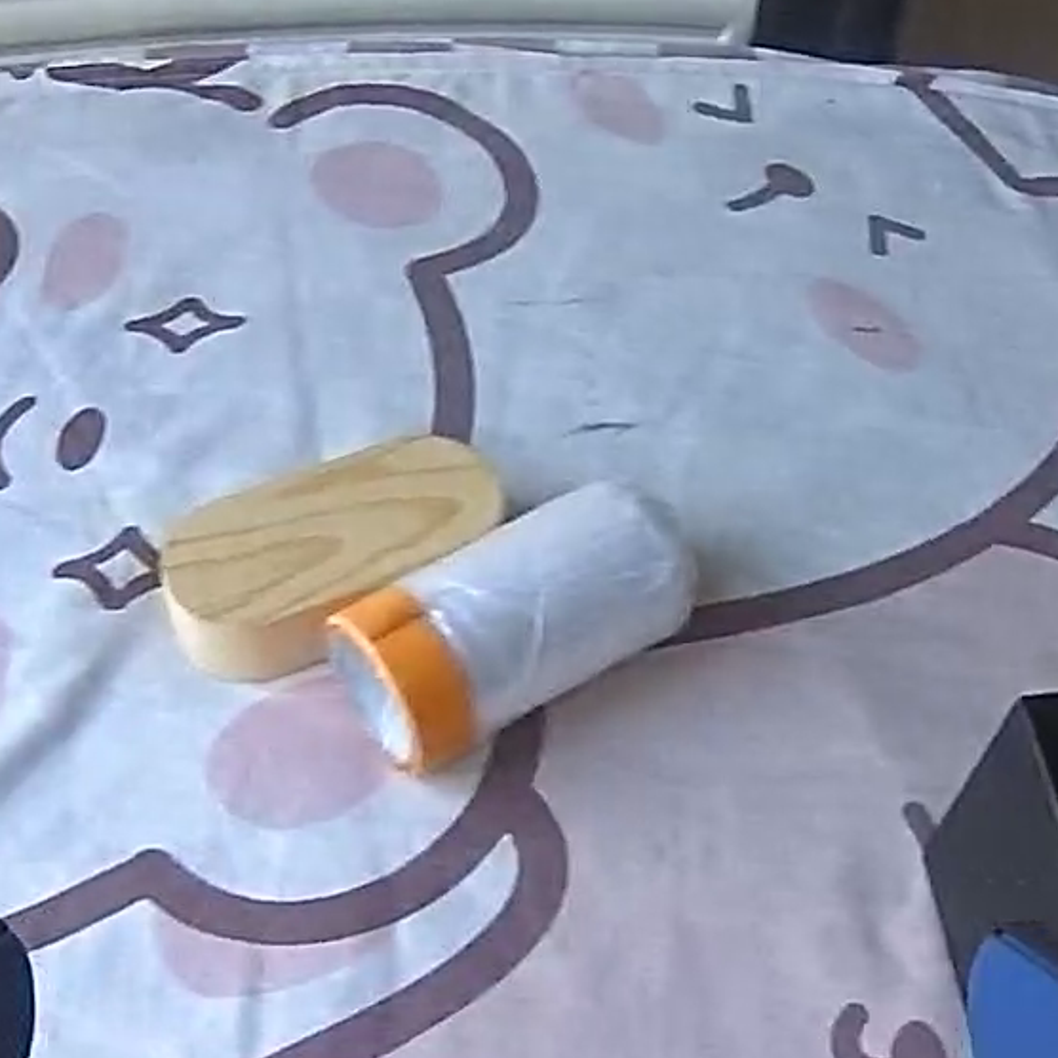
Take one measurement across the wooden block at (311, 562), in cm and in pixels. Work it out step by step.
Actual size ≈ 9.3 cm
Edge pixels: (170, 619), (501, 487)
Size in the image = √((501 − 170)² + (619 − 487)²) = 356 px
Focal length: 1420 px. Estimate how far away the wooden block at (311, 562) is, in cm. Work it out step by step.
Depth = focal length × actual size / size in the image = 1420 × 9.3 / 356 = 37.1 cm
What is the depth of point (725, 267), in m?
0.47
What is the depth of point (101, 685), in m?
0.36
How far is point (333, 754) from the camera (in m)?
0.35
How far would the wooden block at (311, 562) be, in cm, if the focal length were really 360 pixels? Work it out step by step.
Depth = focal length × actual size / size in the image = 360 × 9.3 / 356 = 9.4 cm
